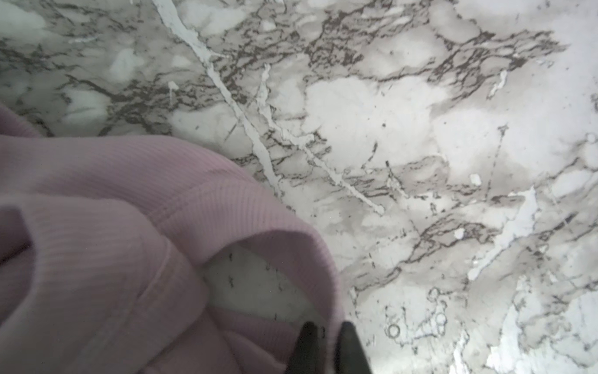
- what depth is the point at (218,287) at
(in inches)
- From the lens, the point at (218,287) is about 4.9 inches away.
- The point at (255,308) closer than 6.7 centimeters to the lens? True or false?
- false
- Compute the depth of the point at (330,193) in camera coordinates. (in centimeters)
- The distance between the lens and the point at (330,193) is 12.5 centimeters.
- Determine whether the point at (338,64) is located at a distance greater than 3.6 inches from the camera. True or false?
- true
